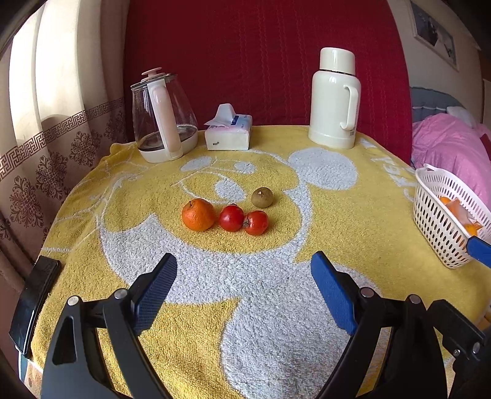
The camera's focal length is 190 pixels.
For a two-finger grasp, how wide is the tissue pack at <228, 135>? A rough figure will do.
Close to 9 centimeters.

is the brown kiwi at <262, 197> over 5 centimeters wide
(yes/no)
No

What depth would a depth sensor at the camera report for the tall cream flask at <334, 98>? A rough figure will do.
It's 33 centimeters away.

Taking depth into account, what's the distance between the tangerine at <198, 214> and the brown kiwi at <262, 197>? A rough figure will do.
roughly 8 centimeters

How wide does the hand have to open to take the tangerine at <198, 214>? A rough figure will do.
About 4 centimeters.

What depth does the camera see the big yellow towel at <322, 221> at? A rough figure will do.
21 centimeters, roughly.

